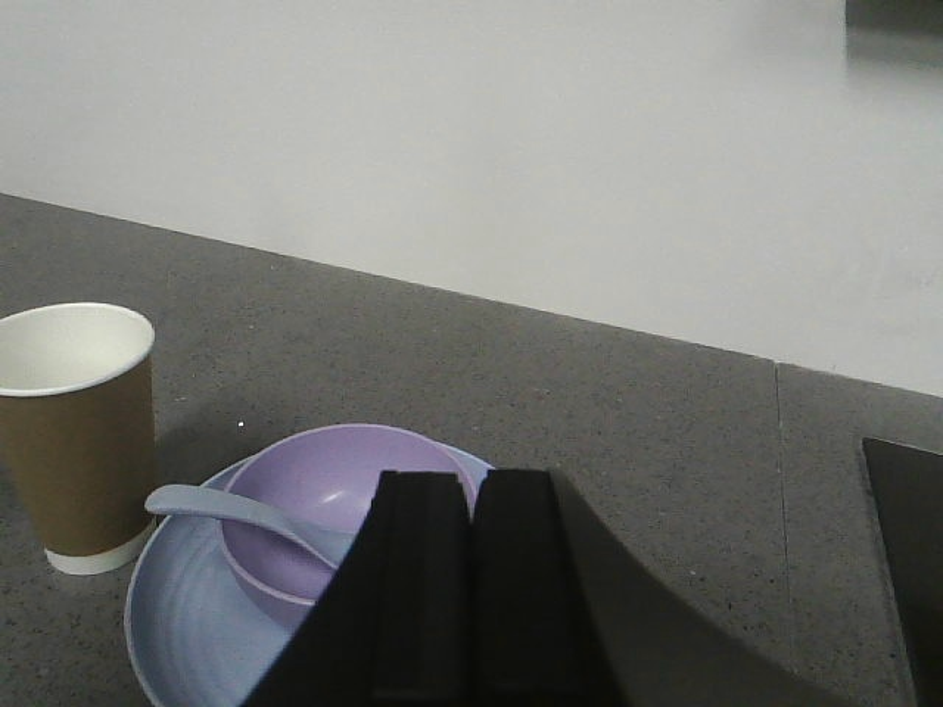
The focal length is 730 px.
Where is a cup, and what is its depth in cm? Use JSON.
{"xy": [77, 416], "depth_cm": 34.5}
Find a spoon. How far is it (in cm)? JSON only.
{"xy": [174, 500], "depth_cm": 35.0}
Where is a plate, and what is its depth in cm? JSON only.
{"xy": [201, 644], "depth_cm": 35.7}
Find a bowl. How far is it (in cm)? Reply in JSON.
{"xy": [318, 475], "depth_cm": 42.7}
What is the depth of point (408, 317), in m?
0.686
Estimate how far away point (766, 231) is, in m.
0.619
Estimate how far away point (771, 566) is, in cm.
44.1
